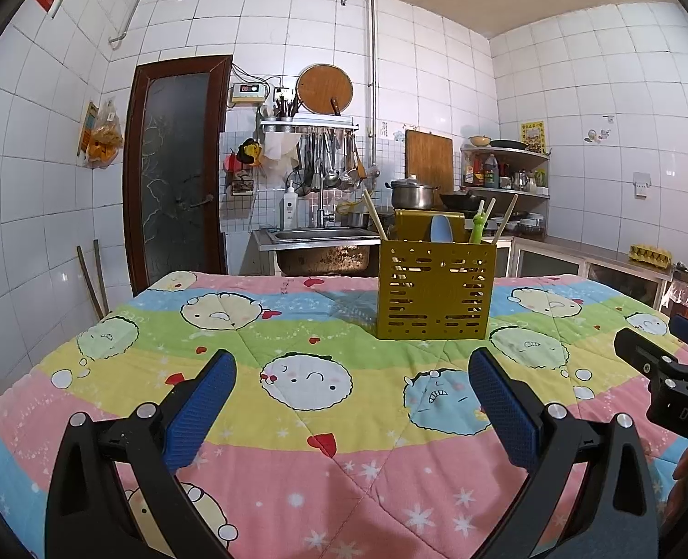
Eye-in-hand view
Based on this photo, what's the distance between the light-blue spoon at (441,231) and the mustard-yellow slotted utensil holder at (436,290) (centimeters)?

9.8

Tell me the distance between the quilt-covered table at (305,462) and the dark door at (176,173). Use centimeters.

168.5

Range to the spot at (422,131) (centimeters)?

180.5

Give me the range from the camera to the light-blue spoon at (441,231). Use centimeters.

38.7

